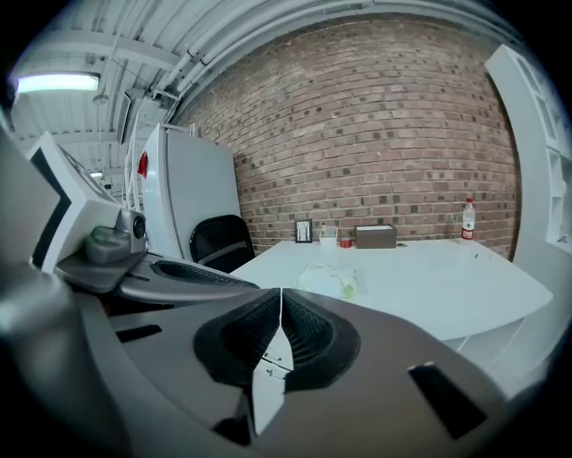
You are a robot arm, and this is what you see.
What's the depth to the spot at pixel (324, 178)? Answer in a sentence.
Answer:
The z-distance from the camera to the spot at pixel (324, 178) is 73.8 cm.
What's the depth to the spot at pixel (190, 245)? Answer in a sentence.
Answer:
The z-distance from the camera to the spot at pixel (190, 245) is 59.0 cm.
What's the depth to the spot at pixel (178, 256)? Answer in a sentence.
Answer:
The z-distance from the camera to the spot at pixel (178, 256) is 56.2 cm.
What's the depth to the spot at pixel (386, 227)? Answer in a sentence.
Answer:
The z-distance from the camera to the spot at pixel (386, 227) is 60.9 cm.
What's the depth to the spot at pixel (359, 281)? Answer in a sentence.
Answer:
The z-distance from the camera to the spot at pixel (359, 281) is 38.5 cm.
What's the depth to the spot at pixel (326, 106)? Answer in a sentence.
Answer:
The z-distance from the camera to the spot at pixel (326, 106) is 62.5 cm.
